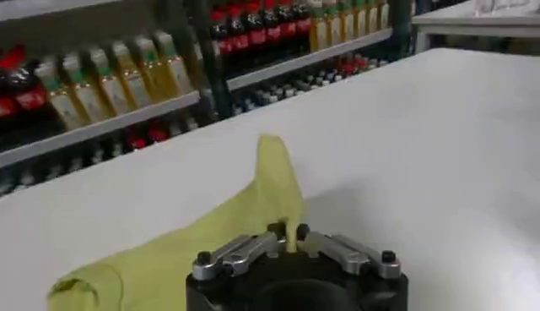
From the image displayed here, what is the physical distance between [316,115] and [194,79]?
62.4cm

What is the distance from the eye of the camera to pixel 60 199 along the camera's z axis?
1.381ft

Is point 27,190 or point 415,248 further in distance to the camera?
point 27,190

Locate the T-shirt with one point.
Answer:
(245,211)

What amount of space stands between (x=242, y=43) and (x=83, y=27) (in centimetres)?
60.0

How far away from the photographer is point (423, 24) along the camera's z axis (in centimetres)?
118.2

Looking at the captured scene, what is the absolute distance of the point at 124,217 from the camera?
35.8cm

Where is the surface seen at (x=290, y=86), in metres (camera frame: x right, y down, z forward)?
(0.095, -0.345, 1.329)

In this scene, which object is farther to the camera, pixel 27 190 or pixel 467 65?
pixel 467 65

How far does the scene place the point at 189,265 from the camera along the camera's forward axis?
27.2cm

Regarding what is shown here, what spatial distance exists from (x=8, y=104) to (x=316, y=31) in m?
1.092

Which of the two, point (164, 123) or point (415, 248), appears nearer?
point (415, 248)

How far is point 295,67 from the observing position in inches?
45.96

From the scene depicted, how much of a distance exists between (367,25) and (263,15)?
535mm

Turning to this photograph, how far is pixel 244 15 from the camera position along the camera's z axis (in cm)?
104.4

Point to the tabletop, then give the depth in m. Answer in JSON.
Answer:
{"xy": [421, 151], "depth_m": 0.379}

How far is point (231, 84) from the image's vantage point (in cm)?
105.5

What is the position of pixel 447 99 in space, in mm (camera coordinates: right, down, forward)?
(321, -108, 502)

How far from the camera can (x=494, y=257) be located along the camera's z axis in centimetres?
23.3
